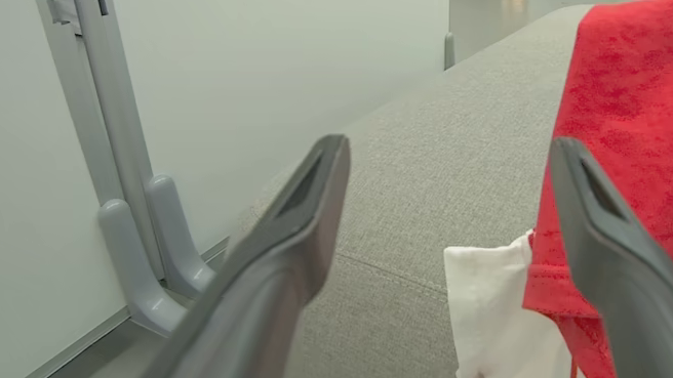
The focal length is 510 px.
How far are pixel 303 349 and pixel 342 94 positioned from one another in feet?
2.227

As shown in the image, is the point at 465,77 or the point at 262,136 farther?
the point at 262,136

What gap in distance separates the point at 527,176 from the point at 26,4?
1.782 ft

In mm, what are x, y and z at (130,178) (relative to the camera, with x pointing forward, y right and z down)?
(723, -265, -16)

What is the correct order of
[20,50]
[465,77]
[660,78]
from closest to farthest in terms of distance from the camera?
[660,78] < [20,50] < [465,77]

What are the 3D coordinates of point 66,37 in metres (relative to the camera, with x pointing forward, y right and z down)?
(0.609, -0.302, -0.173)

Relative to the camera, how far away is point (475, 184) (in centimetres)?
43.0

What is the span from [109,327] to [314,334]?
43.4 centimetres

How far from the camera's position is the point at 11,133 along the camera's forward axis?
1.946 ft

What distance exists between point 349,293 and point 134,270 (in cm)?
43.9

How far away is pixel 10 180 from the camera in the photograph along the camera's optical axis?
0.608 meters

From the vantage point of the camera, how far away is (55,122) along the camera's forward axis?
62.7 cm

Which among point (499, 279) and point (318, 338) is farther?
point (318, 338)

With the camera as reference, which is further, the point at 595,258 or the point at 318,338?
the point at 318,338

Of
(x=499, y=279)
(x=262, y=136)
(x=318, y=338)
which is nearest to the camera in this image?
(x=499, y=279)

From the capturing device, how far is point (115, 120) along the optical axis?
0.687m

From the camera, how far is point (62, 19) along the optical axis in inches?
23.63

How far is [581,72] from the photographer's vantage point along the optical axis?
0.160m

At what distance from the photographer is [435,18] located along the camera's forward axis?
127.2cm

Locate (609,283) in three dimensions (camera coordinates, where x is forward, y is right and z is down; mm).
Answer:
(74, 42, 15)

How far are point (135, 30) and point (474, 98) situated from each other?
0.431m

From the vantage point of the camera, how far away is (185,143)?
774 mm

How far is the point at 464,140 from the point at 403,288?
178 millimetres
